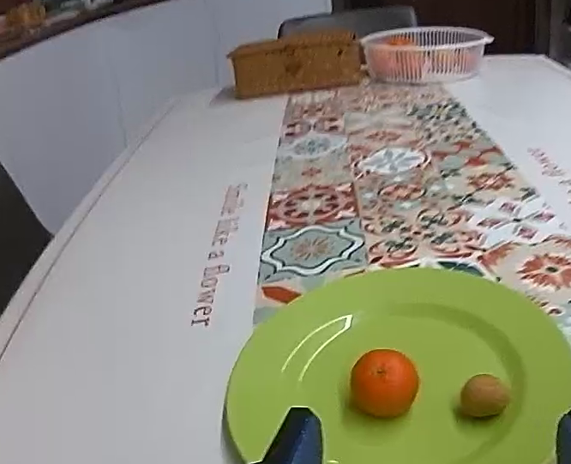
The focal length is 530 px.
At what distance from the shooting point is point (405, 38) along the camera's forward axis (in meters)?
1.127

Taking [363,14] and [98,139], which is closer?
[363,14]

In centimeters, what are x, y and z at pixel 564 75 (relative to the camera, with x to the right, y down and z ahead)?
(54.9, -33.7, 94.0)

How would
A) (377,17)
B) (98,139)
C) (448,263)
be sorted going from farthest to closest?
(98,139) > (377,17) > (448,263)

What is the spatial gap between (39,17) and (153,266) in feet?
6.149

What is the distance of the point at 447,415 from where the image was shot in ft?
0.950

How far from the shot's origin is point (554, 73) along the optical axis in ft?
3.158

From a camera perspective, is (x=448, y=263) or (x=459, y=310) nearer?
(x=459, y=310)

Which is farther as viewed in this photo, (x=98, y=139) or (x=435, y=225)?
(x=98, y=139)

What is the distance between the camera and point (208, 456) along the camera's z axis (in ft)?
1.014

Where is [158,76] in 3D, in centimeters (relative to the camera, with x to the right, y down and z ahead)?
(-52.6, -60.2, 198.6)

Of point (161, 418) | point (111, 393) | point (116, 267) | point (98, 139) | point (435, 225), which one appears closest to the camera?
point (161, 418)

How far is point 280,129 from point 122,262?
1.269 ft

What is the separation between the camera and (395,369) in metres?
0.297

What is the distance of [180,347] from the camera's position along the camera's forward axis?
1.347 feet

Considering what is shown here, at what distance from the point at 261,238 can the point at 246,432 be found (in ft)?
0.866

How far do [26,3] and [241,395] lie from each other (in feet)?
7.600

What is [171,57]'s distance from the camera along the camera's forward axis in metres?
1.954

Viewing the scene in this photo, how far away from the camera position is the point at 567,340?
29.5cm

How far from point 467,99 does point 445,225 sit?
444 millimetres

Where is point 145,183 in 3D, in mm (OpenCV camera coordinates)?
(-207, -72, 749)

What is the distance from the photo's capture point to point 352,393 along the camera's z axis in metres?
0.322

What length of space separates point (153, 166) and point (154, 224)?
8.52 inches
